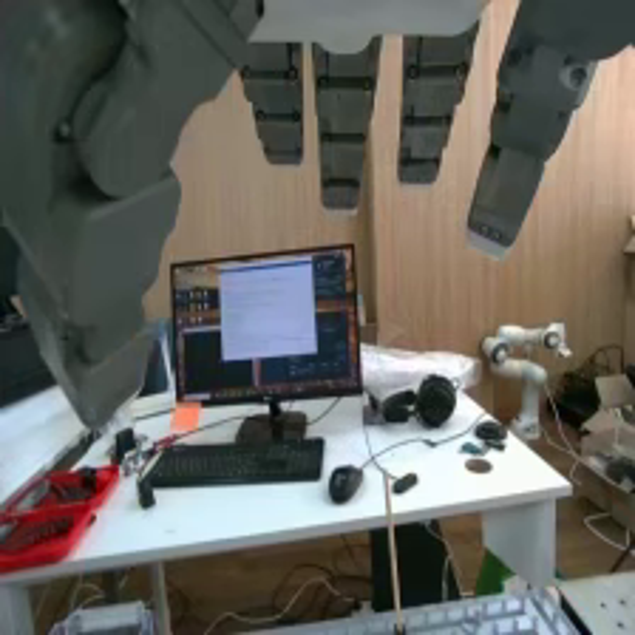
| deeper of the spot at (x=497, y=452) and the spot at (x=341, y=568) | The spot at (x=341, y=568). |
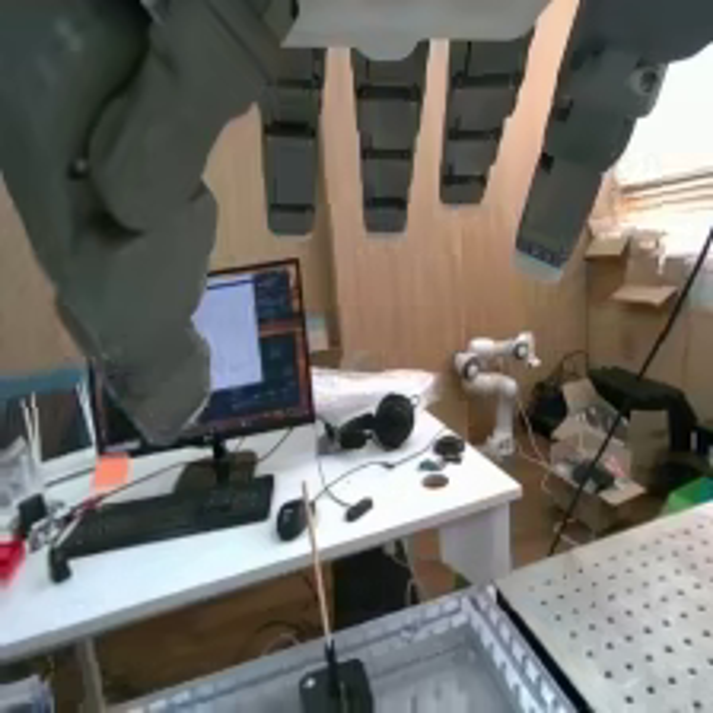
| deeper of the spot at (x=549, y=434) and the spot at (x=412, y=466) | The spot at (x=549, y=434). |
